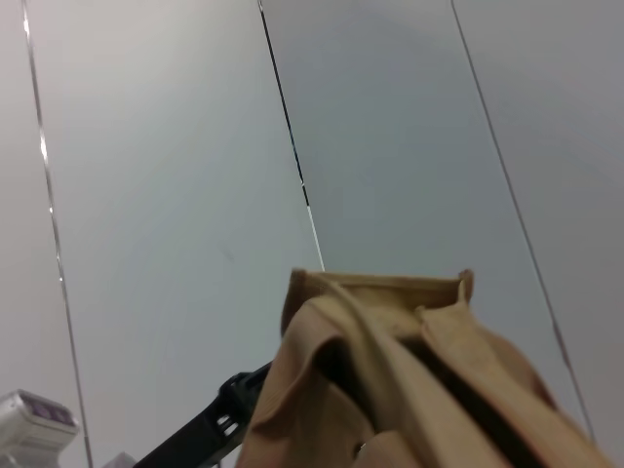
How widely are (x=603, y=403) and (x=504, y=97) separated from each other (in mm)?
334

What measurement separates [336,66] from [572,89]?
42.0 cm

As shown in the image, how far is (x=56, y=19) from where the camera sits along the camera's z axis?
87.3cm

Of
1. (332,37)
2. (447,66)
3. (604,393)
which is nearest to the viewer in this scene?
(604,393)

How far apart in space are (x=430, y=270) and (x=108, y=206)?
452 millimetres

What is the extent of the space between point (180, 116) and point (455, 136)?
0.446 meters

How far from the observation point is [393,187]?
0.828 m

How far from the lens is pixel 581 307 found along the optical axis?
594 millimetres

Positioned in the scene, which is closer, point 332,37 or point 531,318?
point 531,318

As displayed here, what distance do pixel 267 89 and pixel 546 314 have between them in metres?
0.642

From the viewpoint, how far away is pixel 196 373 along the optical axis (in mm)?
826

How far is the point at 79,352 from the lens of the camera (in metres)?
0.755

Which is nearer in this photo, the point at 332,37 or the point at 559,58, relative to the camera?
the point at 559,58

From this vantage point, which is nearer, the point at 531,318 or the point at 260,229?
the point at 531,318

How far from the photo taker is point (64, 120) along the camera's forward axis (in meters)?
0.833

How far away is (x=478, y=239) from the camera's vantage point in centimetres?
69.9

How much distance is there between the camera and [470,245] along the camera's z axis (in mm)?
710

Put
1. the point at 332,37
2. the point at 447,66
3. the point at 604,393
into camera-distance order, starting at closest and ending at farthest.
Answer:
the point at 604,393
the point at 447,66
the point at 332,37

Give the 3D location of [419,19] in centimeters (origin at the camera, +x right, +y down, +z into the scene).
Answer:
(13.0, -27.7, 76.4)

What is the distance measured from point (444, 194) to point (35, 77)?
1.911 feet

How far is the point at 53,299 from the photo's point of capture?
2.479 feet

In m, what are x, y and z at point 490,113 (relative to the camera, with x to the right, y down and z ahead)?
(0.196, -0.139, 0.676)

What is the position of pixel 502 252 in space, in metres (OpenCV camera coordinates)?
(0.208, 0.019, 0.670)
